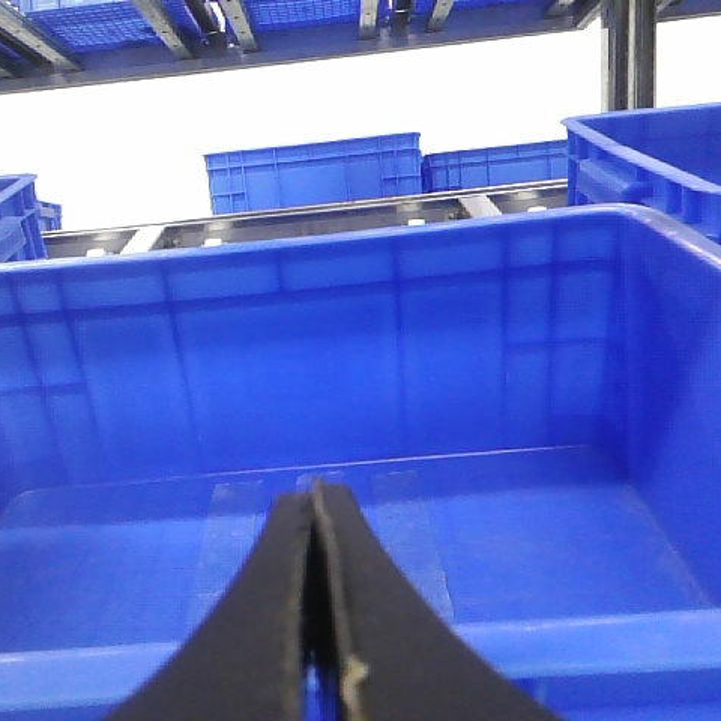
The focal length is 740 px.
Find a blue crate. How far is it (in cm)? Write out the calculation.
Location: (358, 168)
Edges: (209, 184), (420, 162)
Span in the image = √((420 − 209)² + (184 − 162)²) = 212 px
Physical span ≈ 42.9 cm
Depth = focal length × physical span ÷ span in the image = 740 × 42.9 ÷ 212 = 149.7 cm
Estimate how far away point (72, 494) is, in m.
0.506
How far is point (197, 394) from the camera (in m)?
0.481
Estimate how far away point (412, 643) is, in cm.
7.3
